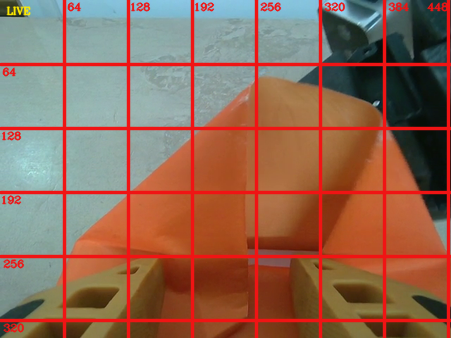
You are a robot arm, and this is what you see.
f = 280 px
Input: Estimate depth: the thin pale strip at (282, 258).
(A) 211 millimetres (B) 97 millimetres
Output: B
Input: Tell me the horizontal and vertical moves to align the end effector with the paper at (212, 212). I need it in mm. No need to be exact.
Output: 4 millimetres left, 19 millimetres up
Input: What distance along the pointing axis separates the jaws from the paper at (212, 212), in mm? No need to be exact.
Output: 6 millimetres
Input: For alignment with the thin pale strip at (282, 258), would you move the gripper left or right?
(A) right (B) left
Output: A
